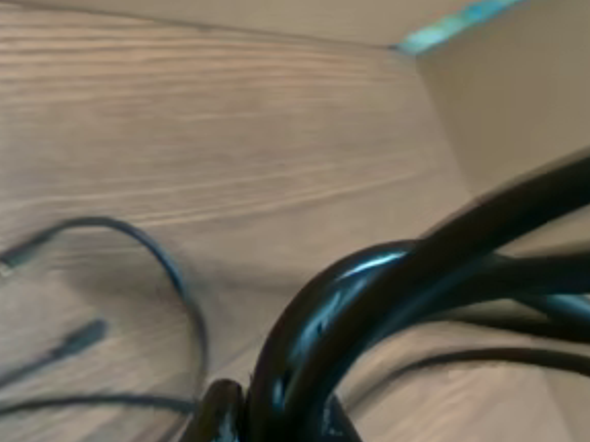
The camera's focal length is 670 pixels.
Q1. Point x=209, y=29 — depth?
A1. Around 565mm.

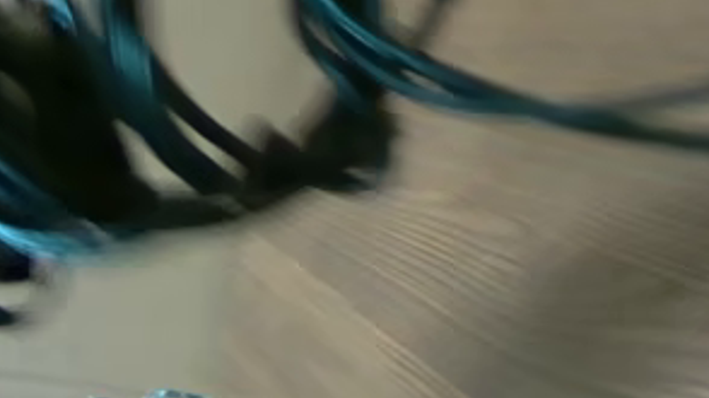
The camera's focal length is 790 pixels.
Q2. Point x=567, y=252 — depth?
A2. Around 490mm.

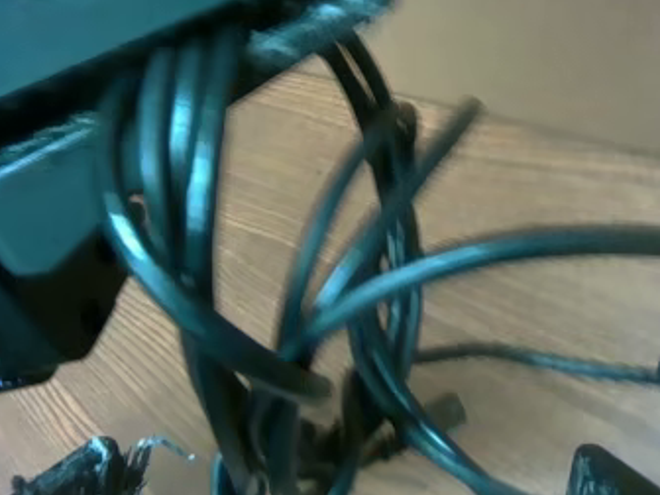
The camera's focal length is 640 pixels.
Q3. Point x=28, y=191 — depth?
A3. Around 102mm.

